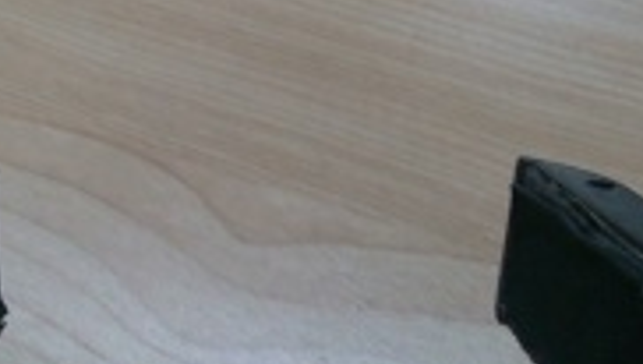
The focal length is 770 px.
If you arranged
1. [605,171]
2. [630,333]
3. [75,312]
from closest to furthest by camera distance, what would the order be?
[630,333]
[75,312]
[605,171]

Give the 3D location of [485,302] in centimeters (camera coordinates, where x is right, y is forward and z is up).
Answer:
(3.2, 16.5, -2.4)

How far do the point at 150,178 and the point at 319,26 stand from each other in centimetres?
6.0

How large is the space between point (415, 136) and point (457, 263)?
0.032 m

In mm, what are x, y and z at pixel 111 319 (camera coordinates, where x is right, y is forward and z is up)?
(-44, 156, -29)

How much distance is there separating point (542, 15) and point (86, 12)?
0.384 ft

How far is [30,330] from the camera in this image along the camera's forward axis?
0.505 ft

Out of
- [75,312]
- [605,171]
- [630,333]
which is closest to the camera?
[630,333]

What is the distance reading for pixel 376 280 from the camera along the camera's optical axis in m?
0.165

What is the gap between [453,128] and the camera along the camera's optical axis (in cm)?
18.6

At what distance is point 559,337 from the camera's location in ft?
0.311

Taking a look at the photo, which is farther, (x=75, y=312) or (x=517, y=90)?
(x=517, y=90)

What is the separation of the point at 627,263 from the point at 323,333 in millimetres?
84

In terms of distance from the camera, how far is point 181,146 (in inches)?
7.03

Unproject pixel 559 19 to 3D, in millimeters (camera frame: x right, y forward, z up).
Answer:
(58, 204, 41)

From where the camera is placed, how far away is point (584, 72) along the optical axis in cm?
19.6

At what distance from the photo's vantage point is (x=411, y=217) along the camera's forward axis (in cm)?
17.3

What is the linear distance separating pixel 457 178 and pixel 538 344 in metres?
0.082

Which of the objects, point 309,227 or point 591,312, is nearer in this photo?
point 591,312

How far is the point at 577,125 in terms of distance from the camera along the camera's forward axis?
0.617ft

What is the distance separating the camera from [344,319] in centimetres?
16.1
